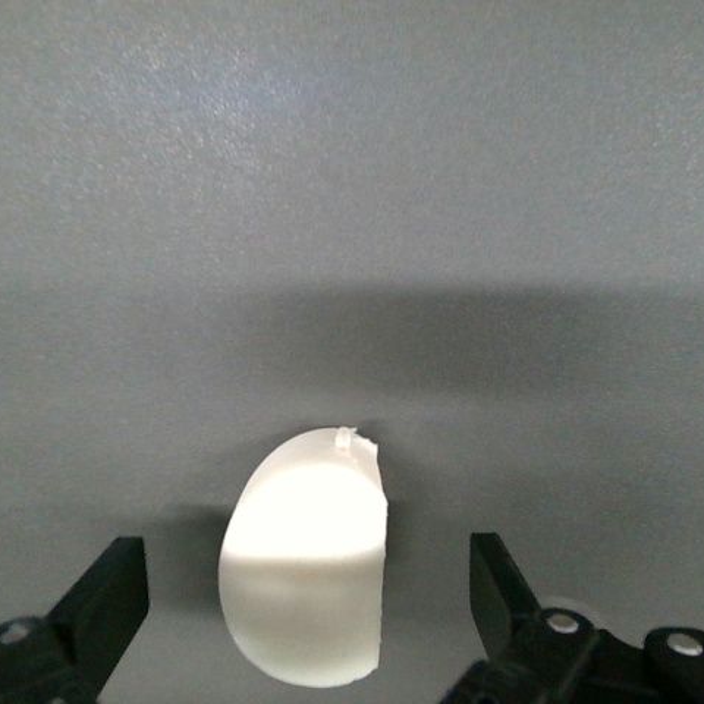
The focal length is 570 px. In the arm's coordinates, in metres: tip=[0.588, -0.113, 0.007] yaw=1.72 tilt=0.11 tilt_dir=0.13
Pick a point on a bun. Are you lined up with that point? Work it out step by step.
Bun: at (307, 580)
Spot straight below the gripper: (310, 573)
Offset right in the image ≈ 0.001 m
Offset up in the image ≈ 0.014 m
Image right, in the arm's axes = (cos(yaw), sin(yaw)) = (cos(1.72), sin(1.72)) = (-0.149, 0.989)
Image up, in the arm's axes = (-sin(yaw), cos(yaw)) = (-0.989, -0.149)
Move = offset right × image right + offset up × image up = 0.001 × (-0.149, 0.989) + 0.014 × (-0.989, -0.149) = (-0.014, -0.001) m
New position = tip + move = (0.588, -0.113) + (-0.014, -0.001) = (0.574, -0.114) m
Length of the move = √((-0.014)² + (-0.001)²) = 0.014 m
Lined up (within 0.02 m)? 0.014 < 0.02, so yes
